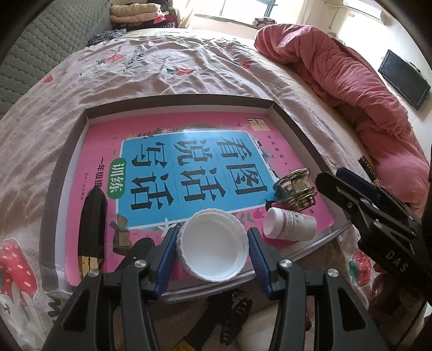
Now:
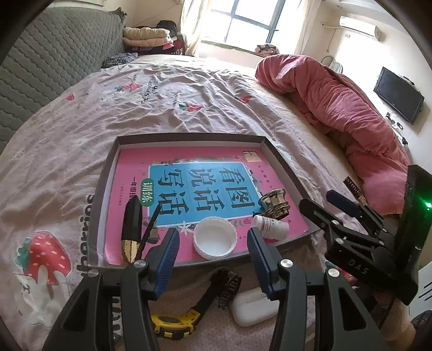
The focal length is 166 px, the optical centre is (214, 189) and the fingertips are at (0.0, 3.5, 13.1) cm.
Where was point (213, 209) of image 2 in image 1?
[209, 198]
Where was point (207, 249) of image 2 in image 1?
[200, 263]
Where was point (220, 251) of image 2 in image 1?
[221, 265]
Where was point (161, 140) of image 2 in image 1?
[140, 107]
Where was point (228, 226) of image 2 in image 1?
[232, 223]
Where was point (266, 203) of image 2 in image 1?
[286, 190]
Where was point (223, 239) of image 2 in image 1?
[225, 246]
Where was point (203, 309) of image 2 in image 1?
[200, 344]
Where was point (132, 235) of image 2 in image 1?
[88, 248]
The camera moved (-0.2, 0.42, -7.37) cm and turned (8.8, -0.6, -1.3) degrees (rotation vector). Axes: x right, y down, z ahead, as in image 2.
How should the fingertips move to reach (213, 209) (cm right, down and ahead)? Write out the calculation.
In image 1: (209, 198)
Lens distortion: small
With the camera's turn undone = (209, 198) rotated by (-8.8, 0.6, 1.3) degrees = (210, 224)
Disparity in y = 224 - 209 = 15 px
Pixels from centre = 224 - 189 = 35 px
Depth = (focal length * move down - pixels from centre * move ahead) / disparity = (166 * 0.42 - 35 * (-7.37)) / 15 = (69.72 - (-257.95)) / 15 = 327.67 / 15 = 21.8 cm
Right of the camera = (x - centre x) * depth / focal length = (213 - 214) * 21.8 / 166 = -0.1 cm
Down from the camera = (y - centre y) * depth / focal length = (209 - 189) * 21.8 / 166 = 2.6 cm
From the fingertips = (right, down, depth) - fingertips = (-0.1, 2.6, 21.8) - (0.0, 3.5, 13.1) = (-0.1, -0.9, 8.7) cm
Would the fingertips close on that exact spot? no
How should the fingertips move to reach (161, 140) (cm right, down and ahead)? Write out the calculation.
In image 1: (140, 107)
Lens distortion: too large to triangulate
Depth: about 28.3 cm
Right of the camera: about -9.7 cm
Down from the camera: about -8.9 cm
From the fingertips = (right, down, depth) - fingertips = (-9.7, -8.9, 28.3) - (0.0, 3.5, 13.1) = (-9.7, -12.4, 15.2) cm
Would the fingertips close on that exact spot? no
